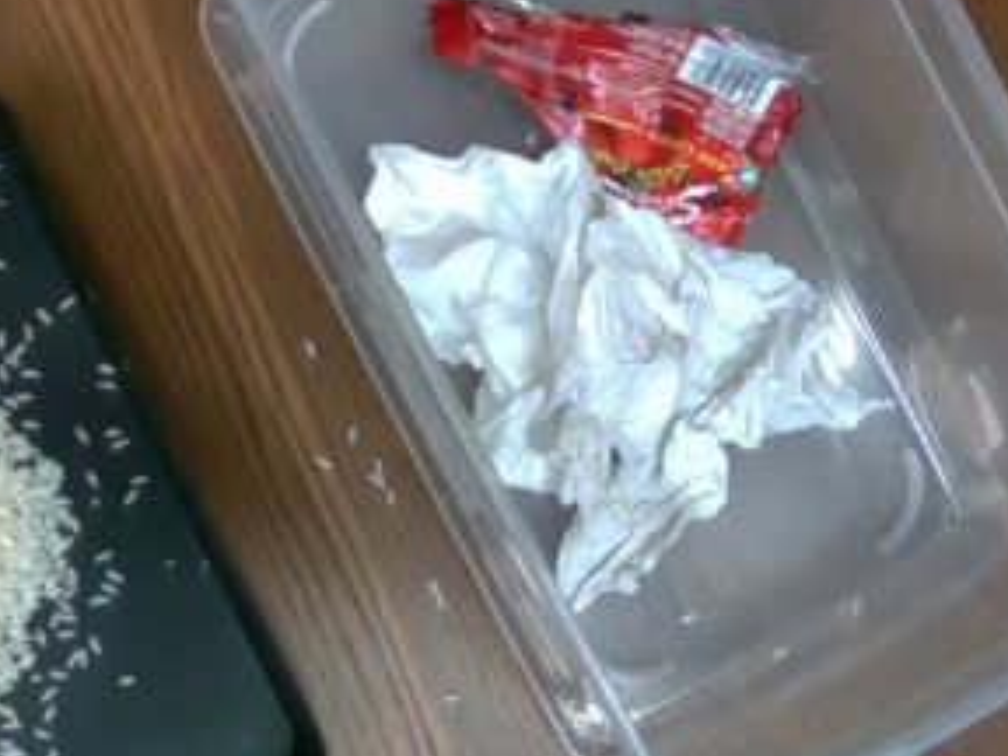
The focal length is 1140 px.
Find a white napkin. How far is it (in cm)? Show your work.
Location: (638, 334)
Endpoints: (507, 154), (726, 500)
Span in pixels = √((726 − 507)² + (500 − 154)²) = 409 px
Actual span ≈ 14.3 cm
Depth = focal length × actual span / span in pixels = 1140 × 14.3 / 409 = 39.9 cm
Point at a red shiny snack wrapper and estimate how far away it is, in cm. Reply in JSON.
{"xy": [677, 99], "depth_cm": 38.7}
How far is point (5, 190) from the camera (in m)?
0.40
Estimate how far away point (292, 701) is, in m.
0.41
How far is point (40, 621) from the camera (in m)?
0.40
